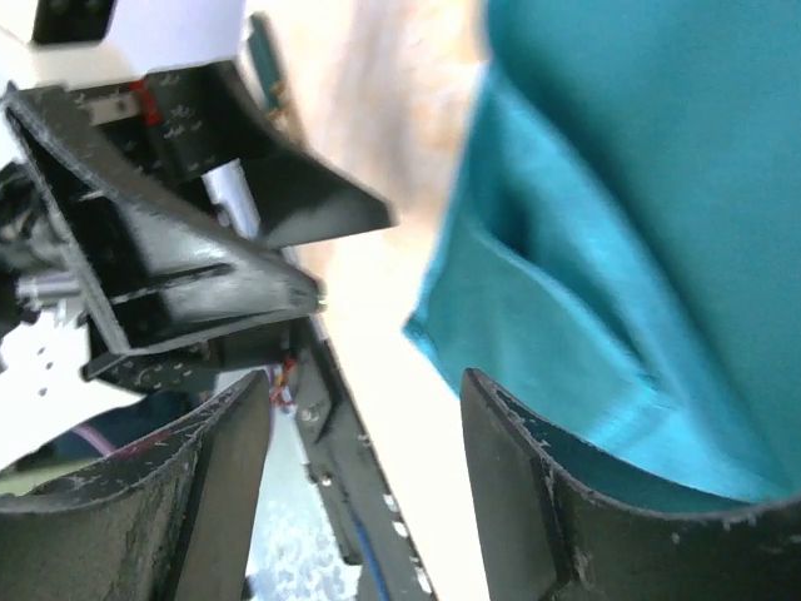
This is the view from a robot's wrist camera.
<question>How far ahead of the fingertips is the cloth at column 668, row 282, measured along the gripper's pointing direction? Use m. Round it.</question>
<answer>0.03</answer>
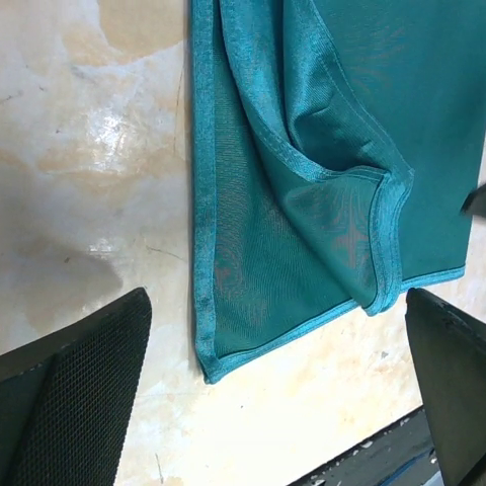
<question>How far ahead of the fingertips is the cloth at column 344, row 85, measured along the gripper's pointing direction? Use m. Round it.</question>
<answer>0.10</answer>
